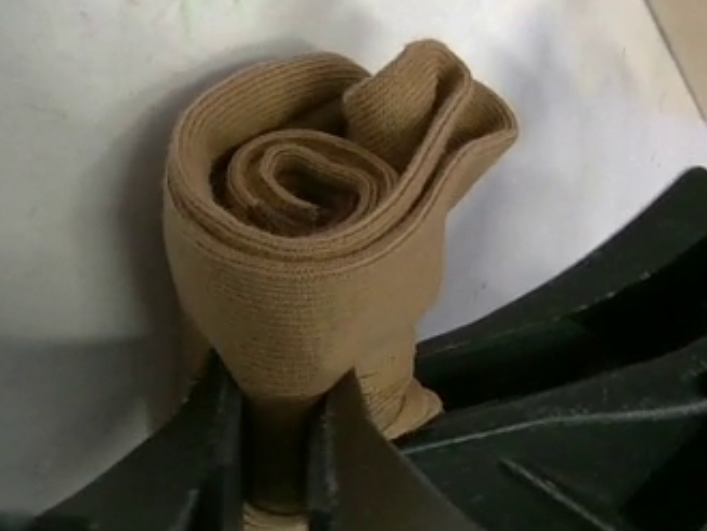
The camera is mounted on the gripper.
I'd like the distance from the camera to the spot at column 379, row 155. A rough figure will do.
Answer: It's 14 cm away.
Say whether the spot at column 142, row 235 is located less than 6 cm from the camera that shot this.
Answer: nope
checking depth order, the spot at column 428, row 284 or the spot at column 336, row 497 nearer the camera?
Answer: The spot at column 336, row 497 is the nearer one.
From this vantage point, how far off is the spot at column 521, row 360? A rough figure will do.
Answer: Depth: 19 cm.
